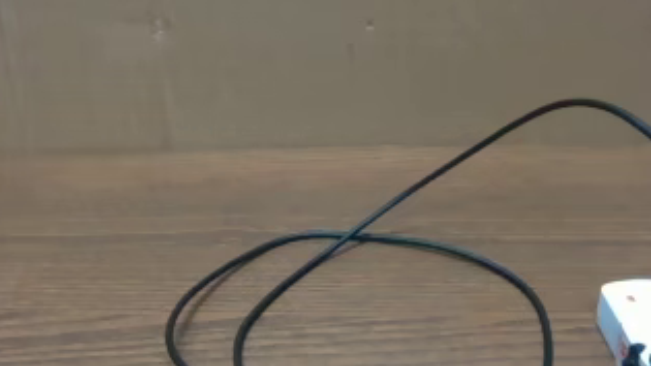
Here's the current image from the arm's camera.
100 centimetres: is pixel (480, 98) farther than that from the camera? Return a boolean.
false
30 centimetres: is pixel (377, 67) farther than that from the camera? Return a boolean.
true
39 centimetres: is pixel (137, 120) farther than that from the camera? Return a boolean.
true
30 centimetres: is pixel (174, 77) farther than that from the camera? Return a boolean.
true
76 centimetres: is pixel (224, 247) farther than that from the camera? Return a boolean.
false
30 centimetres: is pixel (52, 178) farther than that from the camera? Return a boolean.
true
